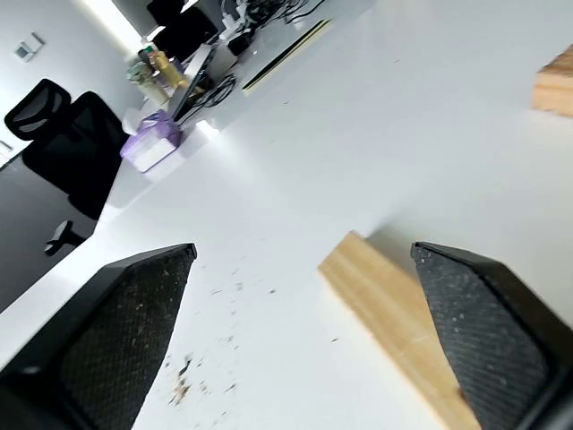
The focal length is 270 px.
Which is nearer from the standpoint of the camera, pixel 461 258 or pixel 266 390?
pixel 461 258

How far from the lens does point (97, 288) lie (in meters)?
0.061

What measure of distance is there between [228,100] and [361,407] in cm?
72.3

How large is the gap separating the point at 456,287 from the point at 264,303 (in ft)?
0.522

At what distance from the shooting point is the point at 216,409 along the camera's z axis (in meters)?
0.175

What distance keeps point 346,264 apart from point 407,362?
0.065 metres

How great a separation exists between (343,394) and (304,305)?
0.201ft

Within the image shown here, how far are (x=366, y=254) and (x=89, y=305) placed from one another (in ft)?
0.469

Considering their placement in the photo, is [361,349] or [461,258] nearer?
[461,258]

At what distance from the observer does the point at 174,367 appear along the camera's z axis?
216 millimetres

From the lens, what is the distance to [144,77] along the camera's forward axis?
2.997ft

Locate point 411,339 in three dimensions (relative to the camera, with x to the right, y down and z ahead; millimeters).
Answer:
(55, 50, 127)

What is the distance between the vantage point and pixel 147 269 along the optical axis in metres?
0.072

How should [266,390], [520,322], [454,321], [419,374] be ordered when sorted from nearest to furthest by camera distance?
[520,322], [454,321], [419,374], [266,390]

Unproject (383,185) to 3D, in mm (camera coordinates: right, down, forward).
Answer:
(74, -38, 223)

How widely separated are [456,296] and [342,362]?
100 millimetres

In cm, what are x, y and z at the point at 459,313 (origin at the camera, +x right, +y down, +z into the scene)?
(4.3, 2.1, 7.1)

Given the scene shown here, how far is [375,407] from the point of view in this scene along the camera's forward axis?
13.2 cm

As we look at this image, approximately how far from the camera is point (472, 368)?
6.7cm

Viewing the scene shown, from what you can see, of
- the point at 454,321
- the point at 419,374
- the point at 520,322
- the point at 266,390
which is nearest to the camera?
the point at 520,322

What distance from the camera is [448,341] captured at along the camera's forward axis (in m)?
0.077

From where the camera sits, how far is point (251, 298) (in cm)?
22.1

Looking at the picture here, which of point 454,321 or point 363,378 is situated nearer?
point 454,321
